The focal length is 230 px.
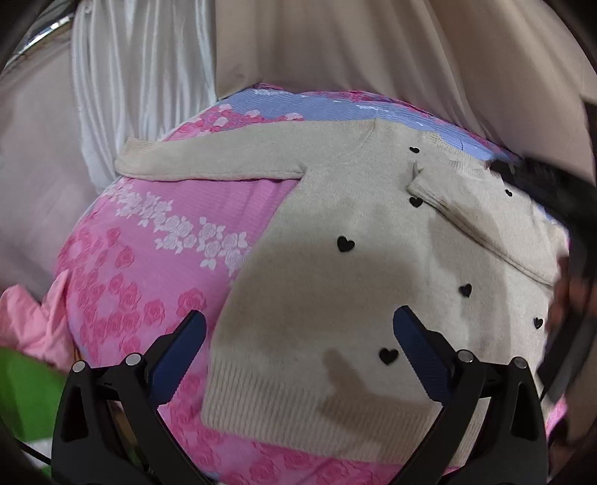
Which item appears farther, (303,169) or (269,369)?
(303,169)

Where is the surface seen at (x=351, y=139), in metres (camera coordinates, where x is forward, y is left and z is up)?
(0.357, -0.091, 0.176)

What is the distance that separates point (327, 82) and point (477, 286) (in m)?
0.60

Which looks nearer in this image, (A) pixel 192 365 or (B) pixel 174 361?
(B) pixel 174 361

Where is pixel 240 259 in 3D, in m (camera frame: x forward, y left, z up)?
(0.255, 0.065, -0.019)

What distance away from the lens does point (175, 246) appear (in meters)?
0.27

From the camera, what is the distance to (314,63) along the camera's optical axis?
47.6 centimetres

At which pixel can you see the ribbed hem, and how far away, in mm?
(306, 407), 164 mm

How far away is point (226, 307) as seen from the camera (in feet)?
0.68

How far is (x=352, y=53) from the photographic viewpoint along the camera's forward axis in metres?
0.41

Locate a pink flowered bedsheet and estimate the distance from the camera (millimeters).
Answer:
(161, 239), 276 millimeters

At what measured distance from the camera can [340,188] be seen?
29.1 centimetres

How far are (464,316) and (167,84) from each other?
0.68 metres

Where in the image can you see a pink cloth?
(26, 317)

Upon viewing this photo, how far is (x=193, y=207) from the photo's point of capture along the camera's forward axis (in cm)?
30.4

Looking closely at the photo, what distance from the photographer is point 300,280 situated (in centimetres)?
22.6

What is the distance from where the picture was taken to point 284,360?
18.6 cm

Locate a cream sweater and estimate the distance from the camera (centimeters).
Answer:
[336, 284], 22.5 centimeters

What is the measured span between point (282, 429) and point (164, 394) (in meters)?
0.15

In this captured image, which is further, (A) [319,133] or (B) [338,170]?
(A) [319,133]

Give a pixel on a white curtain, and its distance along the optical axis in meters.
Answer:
(146, 82), 0.314 meters

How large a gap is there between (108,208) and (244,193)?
11.09 inches
